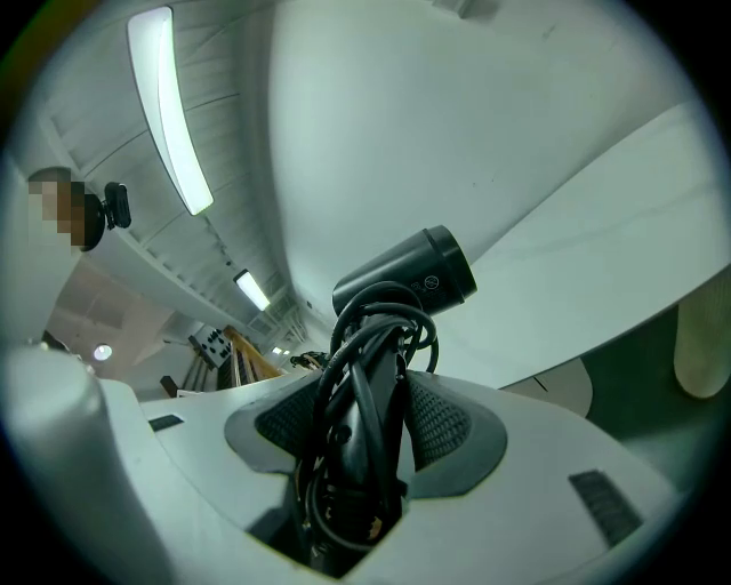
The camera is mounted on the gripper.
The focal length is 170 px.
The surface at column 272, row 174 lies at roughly 1.121 metres from the camera.
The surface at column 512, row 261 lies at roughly 0.438 metres from the camera.
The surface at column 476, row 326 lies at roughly 0.426 metres from the camera.
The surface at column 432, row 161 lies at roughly 0.551 metres from the camera.
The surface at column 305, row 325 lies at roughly 4.868 metres from the camera.
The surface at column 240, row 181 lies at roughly 1.230 metres from the camera.
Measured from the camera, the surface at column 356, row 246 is 1.203 metres away.
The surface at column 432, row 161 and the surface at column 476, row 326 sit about 0.611 metres from each other.
